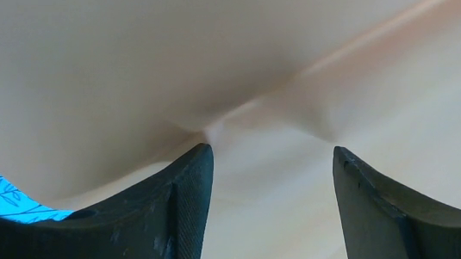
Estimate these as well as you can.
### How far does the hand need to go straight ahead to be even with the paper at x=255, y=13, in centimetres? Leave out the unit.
3.3

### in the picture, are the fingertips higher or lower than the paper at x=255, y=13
lower

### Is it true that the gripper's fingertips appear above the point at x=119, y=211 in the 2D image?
yes

